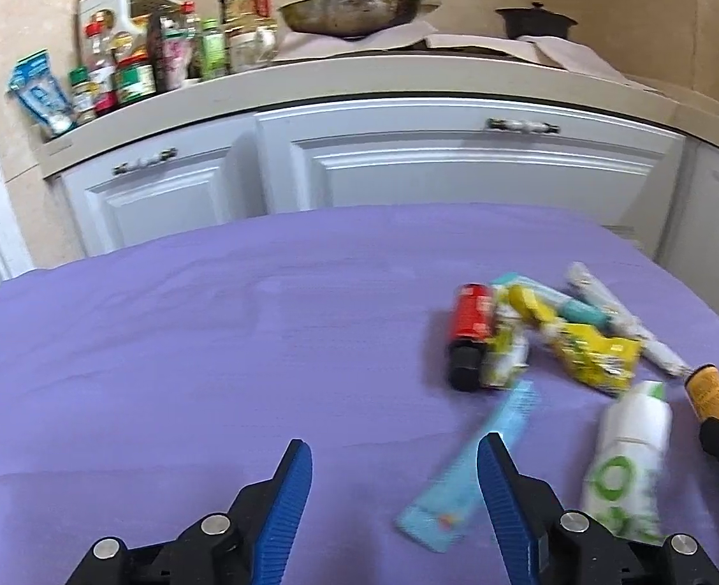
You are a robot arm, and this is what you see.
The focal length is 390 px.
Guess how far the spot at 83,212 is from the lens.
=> 0.575 meters
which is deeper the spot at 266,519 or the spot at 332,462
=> the spot at 332,462
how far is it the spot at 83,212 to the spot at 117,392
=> 0.550 meters
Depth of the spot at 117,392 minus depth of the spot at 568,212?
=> -0.189 meters
